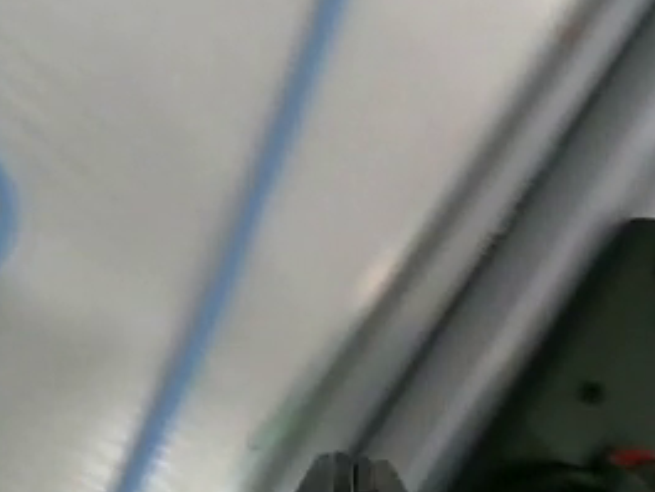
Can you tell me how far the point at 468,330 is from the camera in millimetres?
233

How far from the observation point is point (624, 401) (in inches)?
9.45

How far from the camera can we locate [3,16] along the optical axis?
176 millimetres

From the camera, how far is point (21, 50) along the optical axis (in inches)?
7.00

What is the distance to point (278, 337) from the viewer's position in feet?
0.674

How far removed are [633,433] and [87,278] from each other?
0.472ft

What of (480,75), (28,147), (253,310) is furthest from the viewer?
(480,75)

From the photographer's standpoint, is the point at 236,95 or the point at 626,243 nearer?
the point at 236,95

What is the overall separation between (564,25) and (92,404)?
145 mm

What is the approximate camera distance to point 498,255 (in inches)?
9.34

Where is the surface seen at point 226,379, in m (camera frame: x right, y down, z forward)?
(-0.021, 0.028, 0.200)

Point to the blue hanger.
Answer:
(1, 211)

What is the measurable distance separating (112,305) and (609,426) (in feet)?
0.421

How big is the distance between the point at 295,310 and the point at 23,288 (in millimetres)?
57

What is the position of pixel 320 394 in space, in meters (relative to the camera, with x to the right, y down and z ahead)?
(-0.001, 0.033, 0.212)

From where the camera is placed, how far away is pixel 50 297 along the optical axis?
0.182 m

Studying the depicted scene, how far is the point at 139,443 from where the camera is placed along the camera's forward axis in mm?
191

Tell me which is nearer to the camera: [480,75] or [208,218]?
[208,218]
